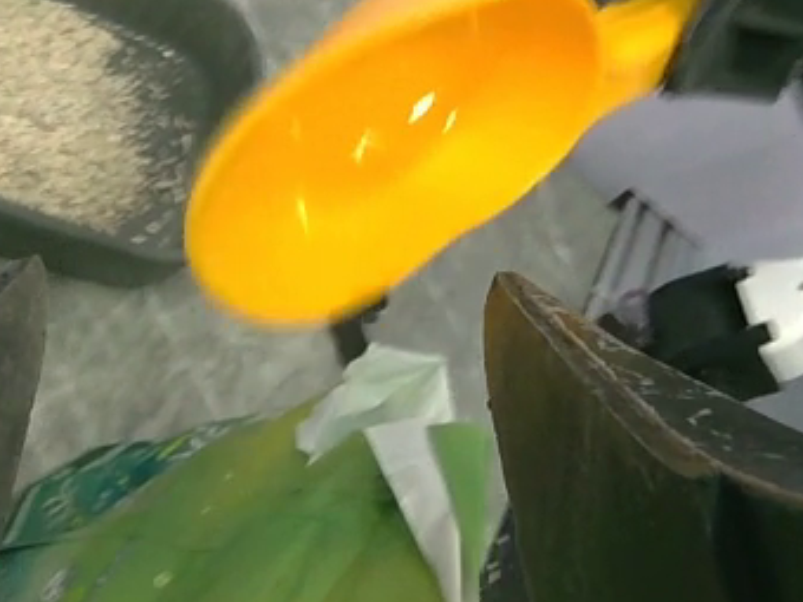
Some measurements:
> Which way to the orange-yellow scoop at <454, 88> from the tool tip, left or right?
right
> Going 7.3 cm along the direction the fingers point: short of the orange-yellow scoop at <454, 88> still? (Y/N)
N
